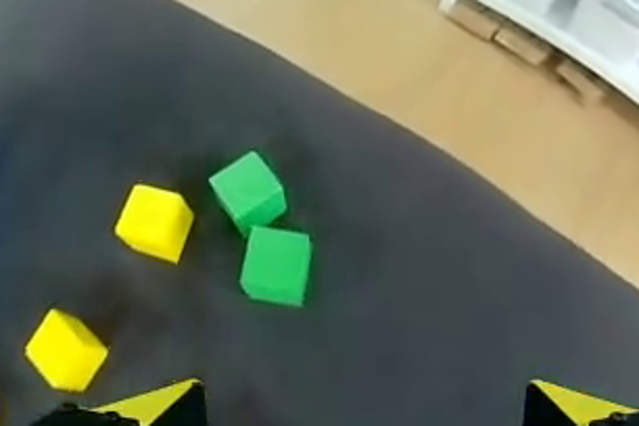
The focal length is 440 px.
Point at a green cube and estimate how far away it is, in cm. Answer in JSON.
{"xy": [276, 264], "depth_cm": 20.4}
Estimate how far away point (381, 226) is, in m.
0.247
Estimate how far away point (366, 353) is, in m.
0.220
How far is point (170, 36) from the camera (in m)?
0.296
